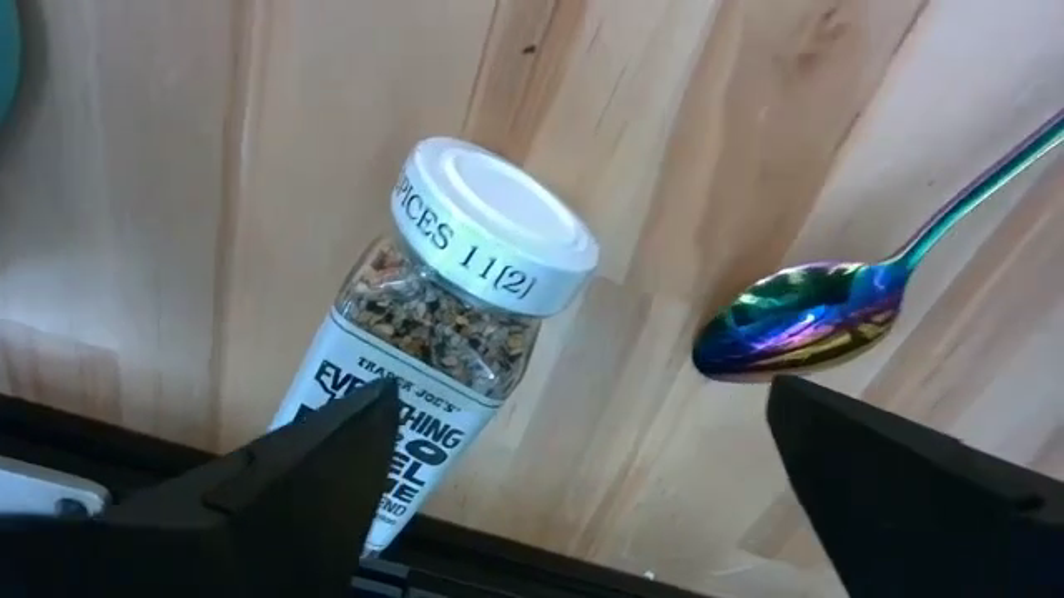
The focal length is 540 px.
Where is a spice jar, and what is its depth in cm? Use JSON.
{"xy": [482, 266], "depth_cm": 10.7}
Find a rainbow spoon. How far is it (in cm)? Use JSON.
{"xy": [815, 313], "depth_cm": 13.0}
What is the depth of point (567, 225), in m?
0.123
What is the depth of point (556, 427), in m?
0.173
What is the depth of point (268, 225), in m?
0.145
